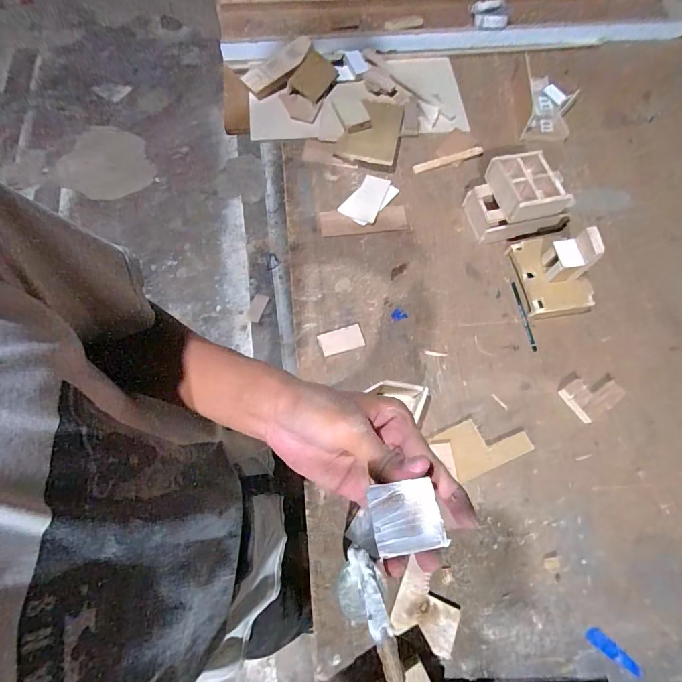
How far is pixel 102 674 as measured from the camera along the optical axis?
0.741ft

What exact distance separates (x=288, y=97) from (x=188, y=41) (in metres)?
1.548

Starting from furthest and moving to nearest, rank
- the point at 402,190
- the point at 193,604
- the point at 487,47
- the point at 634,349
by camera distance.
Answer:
the point at 487,47 > the point at 402,190 > the point at 634,349 > the point at 193,604

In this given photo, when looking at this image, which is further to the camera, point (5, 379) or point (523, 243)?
point (523, 243)

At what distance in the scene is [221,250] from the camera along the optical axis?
1.652 metres

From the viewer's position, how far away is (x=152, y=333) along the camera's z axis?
333mm

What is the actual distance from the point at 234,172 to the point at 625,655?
193.1 centimetres

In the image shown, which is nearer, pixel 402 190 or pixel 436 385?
pixel 436 385

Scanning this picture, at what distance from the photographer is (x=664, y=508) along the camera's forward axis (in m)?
0.607

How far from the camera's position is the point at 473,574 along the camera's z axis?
57.9 centimetres

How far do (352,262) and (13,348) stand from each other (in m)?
0.626

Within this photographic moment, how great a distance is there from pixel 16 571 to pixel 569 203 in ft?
2.851

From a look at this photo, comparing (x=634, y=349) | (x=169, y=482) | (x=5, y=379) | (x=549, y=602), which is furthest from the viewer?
(x=634, y=349)

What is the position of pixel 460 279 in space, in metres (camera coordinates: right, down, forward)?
(0.232, -0.120, 0.763)

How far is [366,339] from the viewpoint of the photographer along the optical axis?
2.339 ft

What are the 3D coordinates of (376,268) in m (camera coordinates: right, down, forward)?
(0.068, -0.139, 0.762)

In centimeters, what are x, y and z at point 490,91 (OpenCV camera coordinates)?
(34.9, -58.5, 92.3)

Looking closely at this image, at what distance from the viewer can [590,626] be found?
1.834 feet

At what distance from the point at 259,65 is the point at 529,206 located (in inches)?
27.86

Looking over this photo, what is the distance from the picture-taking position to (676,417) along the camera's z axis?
0.669 meters

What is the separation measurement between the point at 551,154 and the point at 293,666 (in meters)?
1.535

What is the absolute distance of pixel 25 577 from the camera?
0.180 metres

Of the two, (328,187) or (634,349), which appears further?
(328,187)
